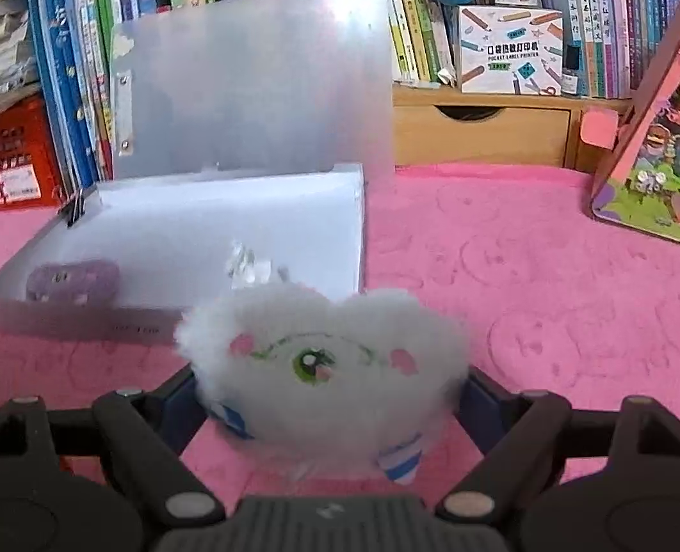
Input: Checking: how far is the spot at pixel <369, 455> from my camera right now (millimetres)?
Output: 118
Input: Depth of the spot at pixel <299, 30> from the viewer (millimetres)?
Output: 438
Input: Tell me the distance between the camera and the spot at pixel <180, 73>. Answer in millimetres.
Output: 462
